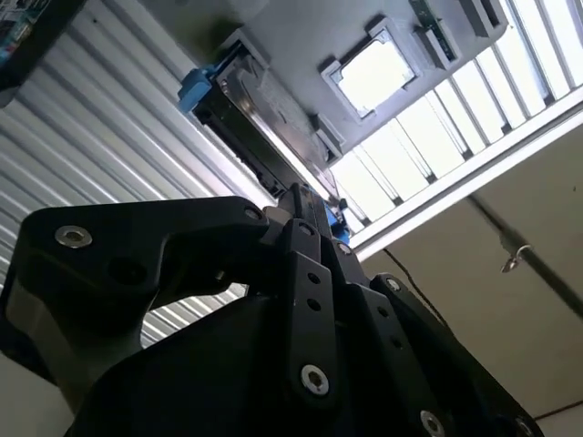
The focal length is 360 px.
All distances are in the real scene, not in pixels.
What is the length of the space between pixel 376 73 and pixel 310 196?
179mm

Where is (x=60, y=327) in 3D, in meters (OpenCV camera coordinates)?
(-0.042, 0.020, 0.065)

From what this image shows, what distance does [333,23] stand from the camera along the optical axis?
0.277 m

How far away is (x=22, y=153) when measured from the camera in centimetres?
33.7

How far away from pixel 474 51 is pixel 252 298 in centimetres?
29.9

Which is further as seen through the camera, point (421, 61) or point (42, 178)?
point (42, 178)

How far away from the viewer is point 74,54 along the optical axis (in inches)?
11.51

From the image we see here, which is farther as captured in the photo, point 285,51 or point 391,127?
point 391,127

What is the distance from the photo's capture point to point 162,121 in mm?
323

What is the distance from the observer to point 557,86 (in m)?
0.314

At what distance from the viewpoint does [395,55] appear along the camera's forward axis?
0.279m

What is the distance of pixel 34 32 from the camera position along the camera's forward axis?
0.870 ft

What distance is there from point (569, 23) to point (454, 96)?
0.098 meters

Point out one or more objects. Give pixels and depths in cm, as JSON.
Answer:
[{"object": "disk", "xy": [260, 114], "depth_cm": 18.1}]

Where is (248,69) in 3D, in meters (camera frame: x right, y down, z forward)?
(-0.027, -0.092, 0.223)

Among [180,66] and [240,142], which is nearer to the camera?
[240,142]

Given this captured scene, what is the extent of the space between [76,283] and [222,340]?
0.029 m

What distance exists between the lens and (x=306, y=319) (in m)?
0.077
